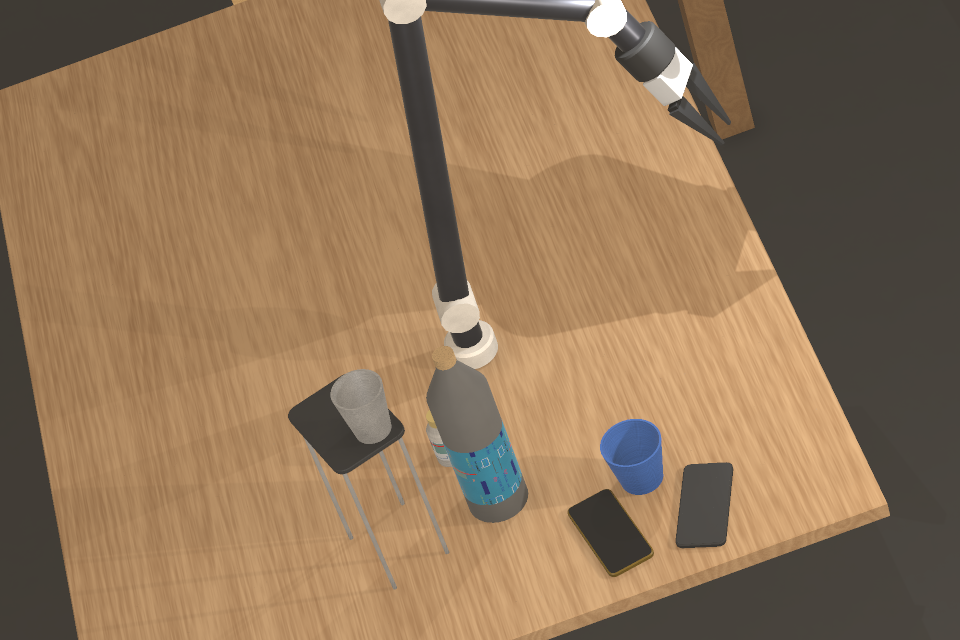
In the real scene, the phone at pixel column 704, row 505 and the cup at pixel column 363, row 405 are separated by 0.50 metres, point to point.
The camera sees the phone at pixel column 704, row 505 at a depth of 3.90 metres.
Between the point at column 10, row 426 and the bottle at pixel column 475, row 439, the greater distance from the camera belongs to the point at column 10, row 426.
